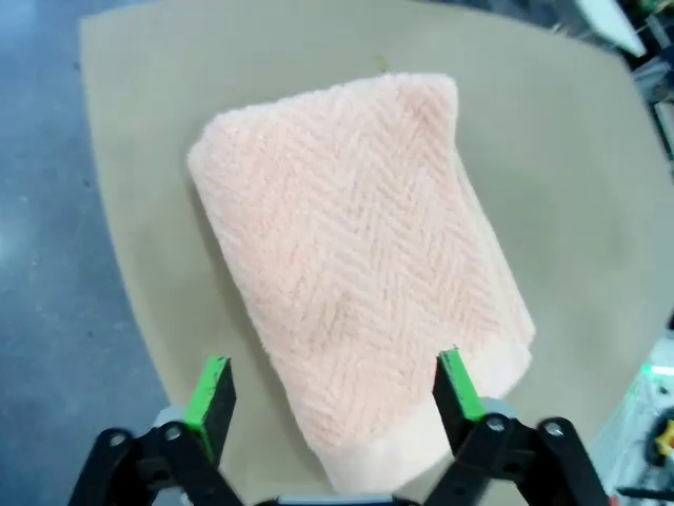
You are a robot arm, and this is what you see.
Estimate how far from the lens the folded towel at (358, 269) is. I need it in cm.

That's 21.5 centimetres.

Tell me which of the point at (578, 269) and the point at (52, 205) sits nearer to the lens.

The point at (578, 269) sits closer.

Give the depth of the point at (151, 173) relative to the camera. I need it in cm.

It's roughly 23.4 centimetres from the lens.

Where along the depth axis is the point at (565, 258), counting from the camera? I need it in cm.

Somewhere near 40.0 centimetres.

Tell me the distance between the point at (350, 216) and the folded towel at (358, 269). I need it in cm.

It comes to 3.0 centimetres.

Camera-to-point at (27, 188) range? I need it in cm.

About 89.0 centimetres.

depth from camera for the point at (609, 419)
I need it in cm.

40.5 centimetres, roughly.

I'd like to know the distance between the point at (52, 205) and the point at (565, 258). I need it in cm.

Straight line: 125.3 centimetres.

